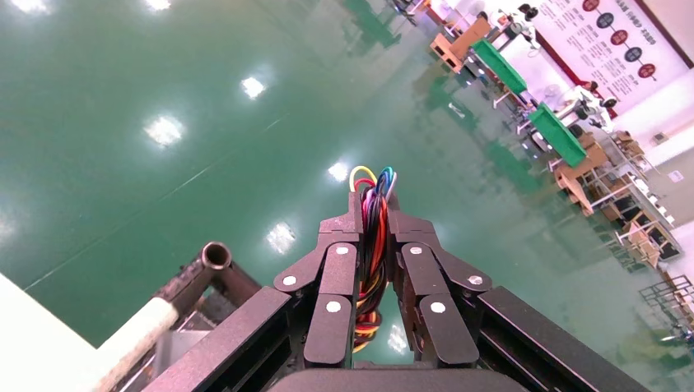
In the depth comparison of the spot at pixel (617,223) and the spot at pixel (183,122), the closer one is the spot at pixel (183,122).
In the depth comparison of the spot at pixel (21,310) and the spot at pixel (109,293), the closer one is the spot at pixel (21,310).
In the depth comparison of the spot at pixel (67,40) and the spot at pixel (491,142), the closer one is the spot at pixel (67,40).
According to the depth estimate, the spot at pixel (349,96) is 2.57 m from the camera.
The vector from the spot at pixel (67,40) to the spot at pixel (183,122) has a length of 0.52 m.
